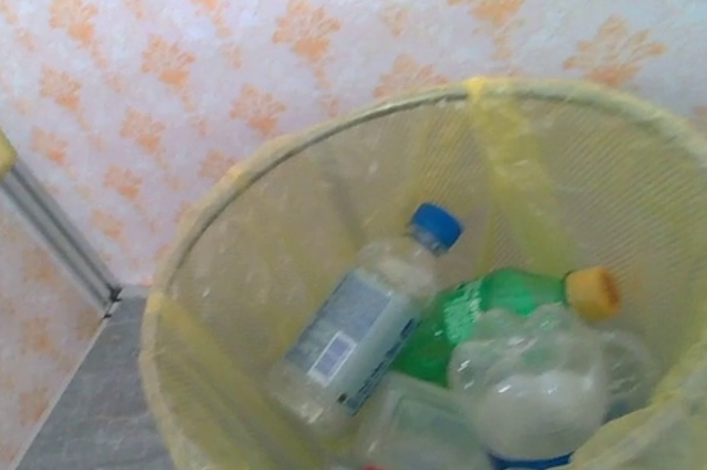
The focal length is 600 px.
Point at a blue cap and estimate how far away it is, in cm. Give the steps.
Position in the image: (431, 218)
Edge pixels: (417, 210), (458, 238)
Apparent size = sqrt((458 - 417)^2 + (238 - 210)^2) = 50 px
Real size: about 3.1 cm
Depth = focal length * real size / apparent size = 600 * 3.1 / 50 = 37.2 cm
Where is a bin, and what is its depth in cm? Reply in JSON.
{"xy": [562, 176], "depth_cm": 32.5}
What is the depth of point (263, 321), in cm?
39.2
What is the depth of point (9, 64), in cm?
61.4
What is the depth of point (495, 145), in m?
0.34
